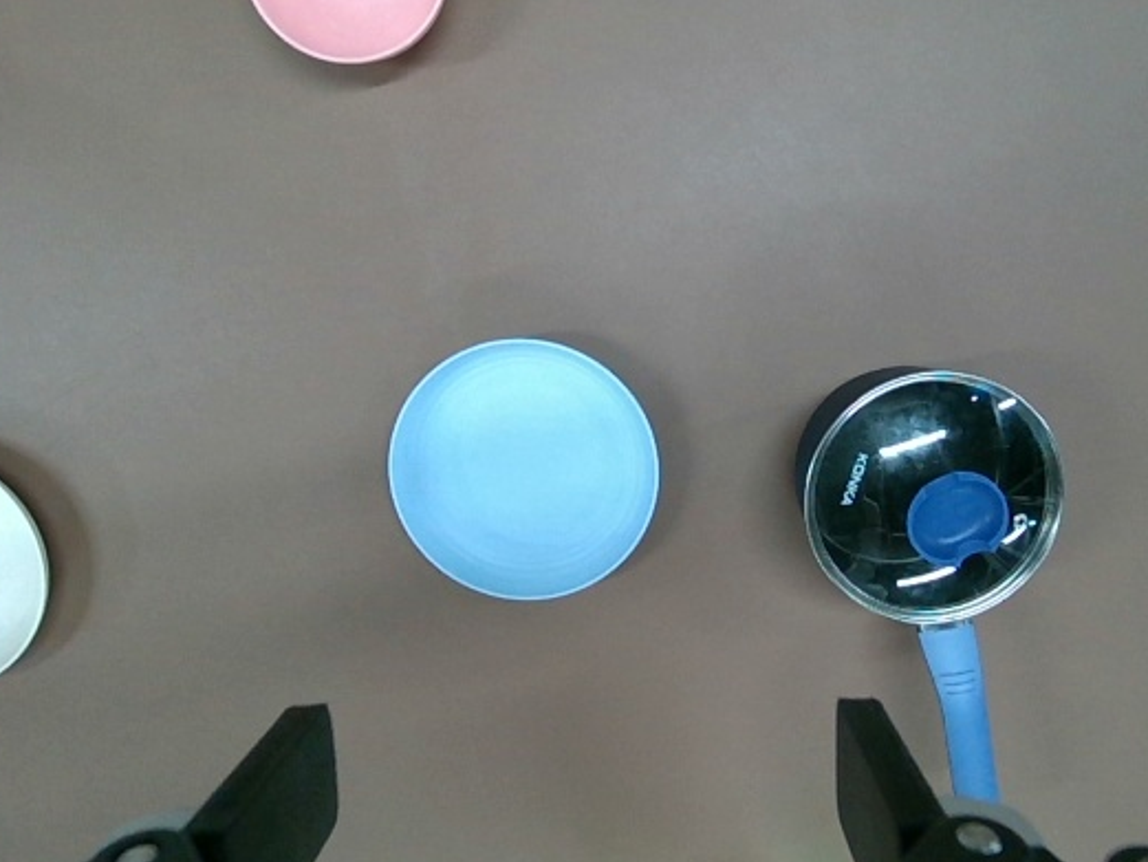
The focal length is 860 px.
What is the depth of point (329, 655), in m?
0.68
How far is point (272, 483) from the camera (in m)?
0.66
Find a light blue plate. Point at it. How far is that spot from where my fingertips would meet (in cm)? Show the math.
Where the fingertips would meet: at (586, 717), depth: about 16.4 cm
Light blue plate: at (521, 459), depth: about 64.8 cm
Ahead = object depth - fingertip depth = 64.8 - 16.4 = 48.4 cm
Right of the fingertips: about -8.1 cm
Down from the fingertips: about -2.0 cm
Total distance = sqrt(ahead^2 + right^2 + down^2) = sqrt(48.4^2 + (-8.1)^2 + (-2.0)^2) = 49.1 cm
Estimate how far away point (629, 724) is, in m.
0.68
